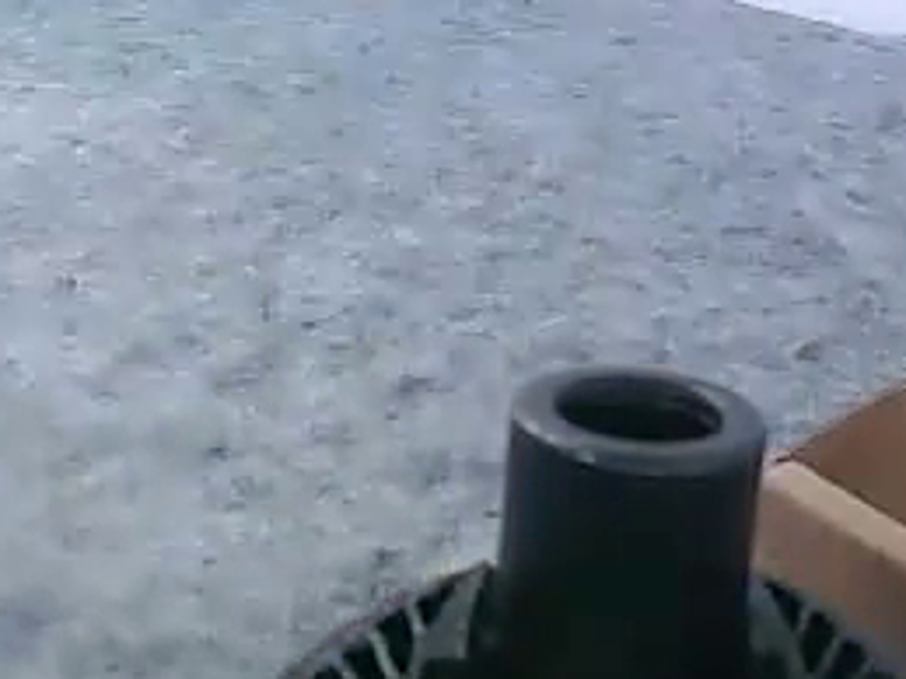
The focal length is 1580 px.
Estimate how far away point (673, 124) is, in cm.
32.9
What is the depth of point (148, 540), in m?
0.212
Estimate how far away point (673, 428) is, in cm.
11.9
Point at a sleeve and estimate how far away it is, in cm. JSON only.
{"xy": [617, 614], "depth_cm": 10.8}
